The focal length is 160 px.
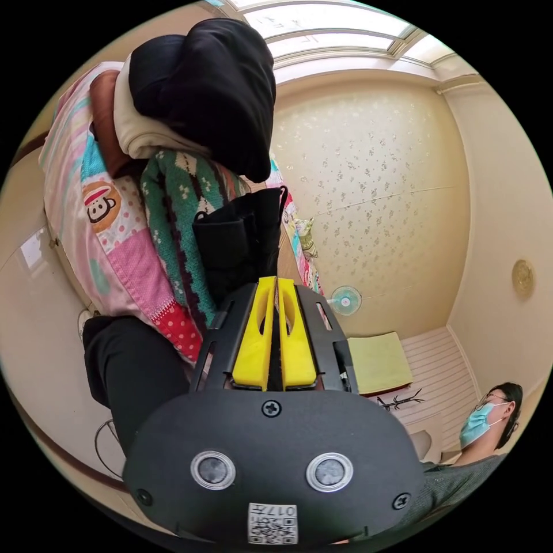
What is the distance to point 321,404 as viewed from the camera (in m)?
0.05

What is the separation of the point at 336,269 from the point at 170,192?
6.865 feet

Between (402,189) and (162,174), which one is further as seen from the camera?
(402,189)

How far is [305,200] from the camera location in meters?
1.64

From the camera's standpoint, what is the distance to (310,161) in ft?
4.54

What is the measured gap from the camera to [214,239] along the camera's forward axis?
0.550 feet

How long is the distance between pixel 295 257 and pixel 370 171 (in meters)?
1.27

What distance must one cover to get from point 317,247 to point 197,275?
1.88 m

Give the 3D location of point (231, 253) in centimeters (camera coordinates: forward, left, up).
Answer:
(17.9, 5.2, 3.2)

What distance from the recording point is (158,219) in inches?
7.57

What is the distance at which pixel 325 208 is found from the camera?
1.65 metres

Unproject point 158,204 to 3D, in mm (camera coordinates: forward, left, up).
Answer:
(186, 178, 115)

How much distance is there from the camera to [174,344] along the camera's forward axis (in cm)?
24.4

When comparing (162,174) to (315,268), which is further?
(315,268)

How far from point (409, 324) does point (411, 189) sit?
226.0 centimetres

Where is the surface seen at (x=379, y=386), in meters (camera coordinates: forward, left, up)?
(1.865, -1.525, -1.564)

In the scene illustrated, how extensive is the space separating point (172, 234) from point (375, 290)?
97.35 inches

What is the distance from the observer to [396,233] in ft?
5.25

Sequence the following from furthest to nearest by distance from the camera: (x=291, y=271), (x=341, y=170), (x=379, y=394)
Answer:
(x=379, y=394), (x=341, y=170), (x=291, y=271)

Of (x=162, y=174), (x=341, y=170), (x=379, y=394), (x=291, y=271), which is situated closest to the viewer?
(x=162, y=174)

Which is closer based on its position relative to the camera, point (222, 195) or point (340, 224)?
point (222, 195)

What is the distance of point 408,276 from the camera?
1.85 metres

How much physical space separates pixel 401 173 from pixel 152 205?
2.12 meters
